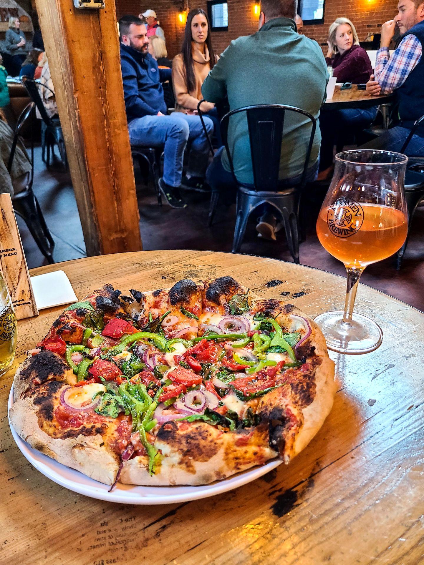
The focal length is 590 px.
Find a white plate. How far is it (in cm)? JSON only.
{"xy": [129, 491], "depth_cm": 45.7}
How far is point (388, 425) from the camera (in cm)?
53.4
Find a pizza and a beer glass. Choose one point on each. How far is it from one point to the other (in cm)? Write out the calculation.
Pizza: pixel (175, 385), depth: about 55.5 cm
Beer glass: pixel (361, 234), depth: about 60.7 cm
Difference in the image plane: about 23.7 cm
Depth difference = 60.7 - 55.5 = 5.2 cm
Distance = sqrt(difference in the image plane^2 + depth difference^2) = sqrt(23.7^2 + 5.2^2) = 24.3 cm
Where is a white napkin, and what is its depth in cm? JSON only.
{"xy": [52, 290], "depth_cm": 74.6}
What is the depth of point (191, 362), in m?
0.583
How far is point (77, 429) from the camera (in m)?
0.505
